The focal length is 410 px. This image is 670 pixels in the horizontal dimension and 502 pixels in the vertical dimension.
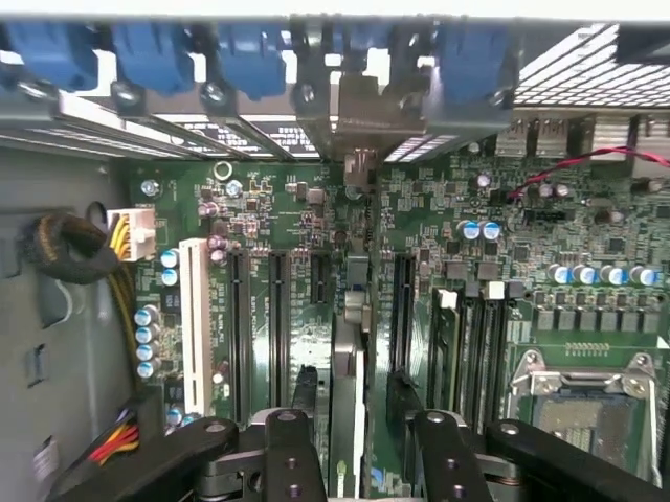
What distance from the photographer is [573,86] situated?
0.416ft

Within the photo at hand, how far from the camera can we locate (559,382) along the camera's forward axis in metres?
0.207

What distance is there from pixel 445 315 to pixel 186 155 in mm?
142

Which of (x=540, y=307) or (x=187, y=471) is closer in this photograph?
(x=187, y=471)

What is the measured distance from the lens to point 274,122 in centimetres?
10.5

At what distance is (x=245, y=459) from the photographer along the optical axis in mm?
91

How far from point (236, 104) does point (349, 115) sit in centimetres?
2.5

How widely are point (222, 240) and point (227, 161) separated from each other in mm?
38

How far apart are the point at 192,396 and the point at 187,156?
116mm

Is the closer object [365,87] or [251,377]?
[365,87]

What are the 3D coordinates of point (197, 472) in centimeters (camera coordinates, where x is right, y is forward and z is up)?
(-2.9, 8.6, -4.6)

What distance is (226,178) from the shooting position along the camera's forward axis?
19.9 centimetres

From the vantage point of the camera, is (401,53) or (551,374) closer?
(401,53)

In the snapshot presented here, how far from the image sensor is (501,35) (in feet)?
0.232

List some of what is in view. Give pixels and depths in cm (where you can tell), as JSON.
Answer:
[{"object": "processor socket", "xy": [581, 407], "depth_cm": 21.0}, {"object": "gpu", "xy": [352, 345]}]

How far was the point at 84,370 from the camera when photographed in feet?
0.593

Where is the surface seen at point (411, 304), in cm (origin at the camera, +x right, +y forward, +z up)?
(3.8, 20.3, -2.4)

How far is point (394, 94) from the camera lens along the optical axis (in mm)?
89
